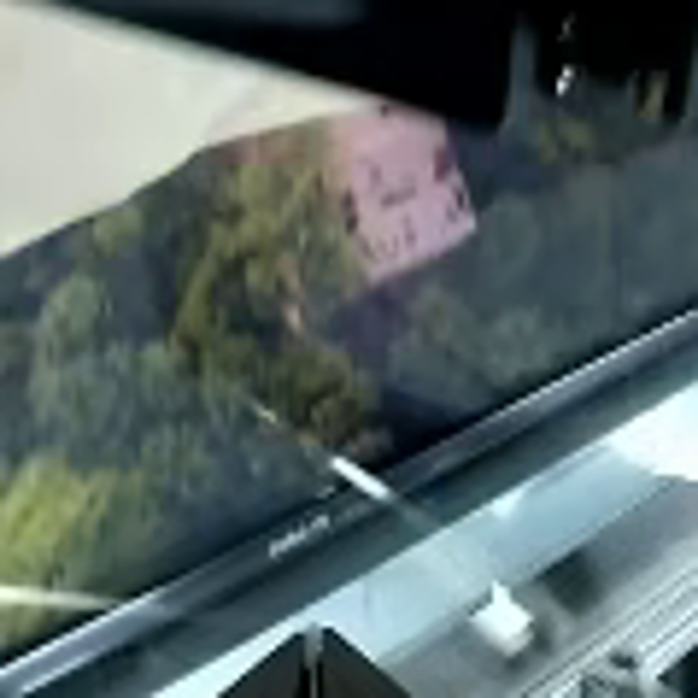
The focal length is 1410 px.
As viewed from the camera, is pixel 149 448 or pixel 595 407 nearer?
pixel 149 448

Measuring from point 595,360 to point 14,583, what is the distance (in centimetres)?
29.7

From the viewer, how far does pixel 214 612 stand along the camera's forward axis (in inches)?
18.68

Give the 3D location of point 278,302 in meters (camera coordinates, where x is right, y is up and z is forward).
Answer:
(-0.024, 0.016, 0.478)

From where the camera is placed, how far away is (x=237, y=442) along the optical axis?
0.476 meters

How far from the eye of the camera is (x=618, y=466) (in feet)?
1.986

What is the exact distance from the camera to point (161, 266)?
438mm

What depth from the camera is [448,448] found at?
55.5 cm

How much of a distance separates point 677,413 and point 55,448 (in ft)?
1.038

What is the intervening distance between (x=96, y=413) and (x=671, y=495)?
0.313 meters

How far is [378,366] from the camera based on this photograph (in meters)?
0.520

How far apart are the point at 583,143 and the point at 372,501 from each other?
17.7 cm

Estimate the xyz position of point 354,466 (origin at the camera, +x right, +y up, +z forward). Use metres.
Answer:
(0.002, -0.043, 0.520)

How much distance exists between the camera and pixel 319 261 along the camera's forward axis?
488 millimetres

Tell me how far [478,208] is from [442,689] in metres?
0.188

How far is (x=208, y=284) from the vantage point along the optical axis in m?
0.454

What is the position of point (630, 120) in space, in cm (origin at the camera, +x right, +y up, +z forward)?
(11.9, 9.7, 61.1)

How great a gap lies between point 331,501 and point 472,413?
82mm

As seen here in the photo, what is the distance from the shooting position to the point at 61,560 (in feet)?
1.409

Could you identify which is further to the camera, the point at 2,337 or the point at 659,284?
the point at 659,284

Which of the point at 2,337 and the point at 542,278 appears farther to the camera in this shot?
the point at 542,278
